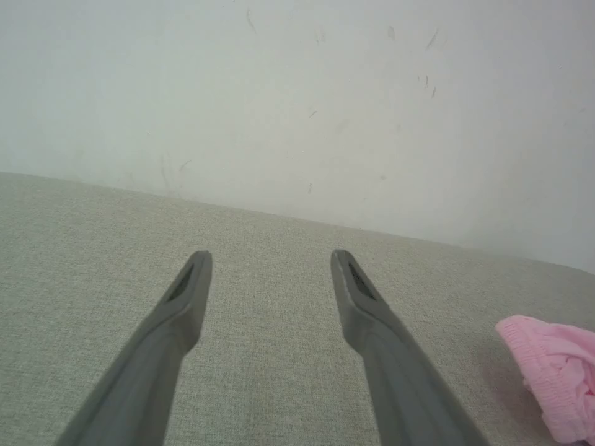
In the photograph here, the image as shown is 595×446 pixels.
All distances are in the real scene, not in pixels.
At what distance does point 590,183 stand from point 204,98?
747 millimetres

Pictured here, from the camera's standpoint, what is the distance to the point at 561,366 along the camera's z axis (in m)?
0.183

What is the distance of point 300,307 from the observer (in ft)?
0.881

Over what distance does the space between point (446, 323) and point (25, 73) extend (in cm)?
69.4

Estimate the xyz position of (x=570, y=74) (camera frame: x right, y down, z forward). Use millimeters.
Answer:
(449, -245, 505)

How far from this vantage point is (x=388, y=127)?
1.744 ft

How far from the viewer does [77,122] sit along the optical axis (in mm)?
503

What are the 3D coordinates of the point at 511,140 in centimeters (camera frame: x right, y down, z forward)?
(38.0, -14.7, 55.3)

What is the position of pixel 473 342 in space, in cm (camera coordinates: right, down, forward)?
(16.6, 11.3, 28.4)

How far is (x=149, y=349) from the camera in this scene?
2.57 inches

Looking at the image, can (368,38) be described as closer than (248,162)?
Yes

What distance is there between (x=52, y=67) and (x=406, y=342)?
0.629 meters

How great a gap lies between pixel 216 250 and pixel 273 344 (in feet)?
0.416

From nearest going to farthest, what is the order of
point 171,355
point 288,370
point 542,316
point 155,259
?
1. point 171,355
2. point 288,370
3. point 155,259
4. point 542,316

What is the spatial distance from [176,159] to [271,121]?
183 mm

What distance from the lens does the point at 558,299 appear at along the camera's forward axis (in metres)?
0.406

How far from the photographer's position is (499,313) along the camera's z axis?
0.337 meters

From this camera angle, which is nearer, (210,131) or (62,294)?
(62,294)

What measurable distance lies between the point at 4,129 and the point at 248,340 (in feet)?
1.991

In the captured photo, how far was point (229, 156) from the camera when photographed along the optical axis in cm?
54.4

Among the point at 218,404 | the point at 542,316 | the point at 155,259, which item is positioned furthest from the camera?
the point at 542,316

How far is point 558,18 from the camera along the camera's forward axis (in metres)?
0.465

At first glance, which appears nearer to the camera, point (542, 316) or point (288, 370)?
point (288, 370)
